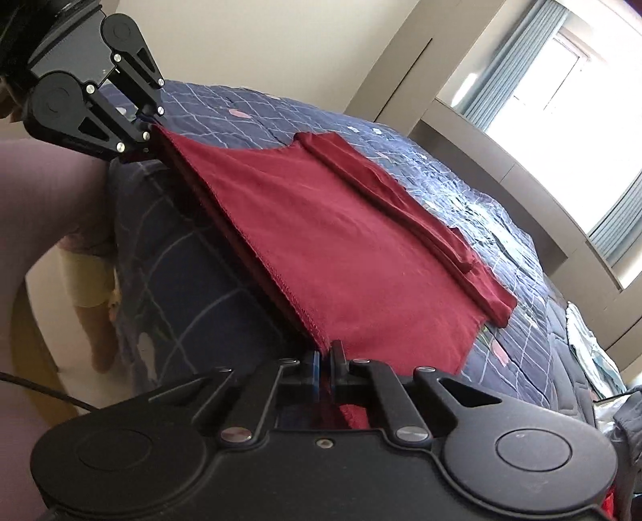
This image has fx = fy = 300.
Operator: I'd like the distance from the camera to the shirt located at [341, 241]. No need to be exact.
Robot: roughly 31 cm
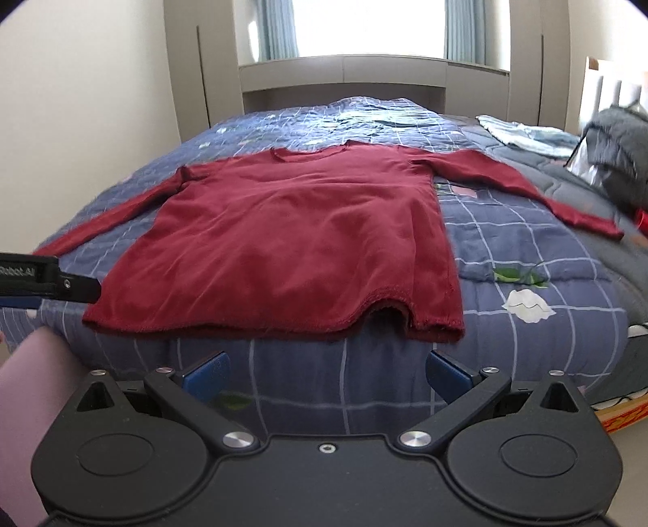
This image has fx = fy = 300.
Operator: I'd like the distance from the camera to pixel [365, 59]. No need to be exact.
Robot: roughly 152 cm
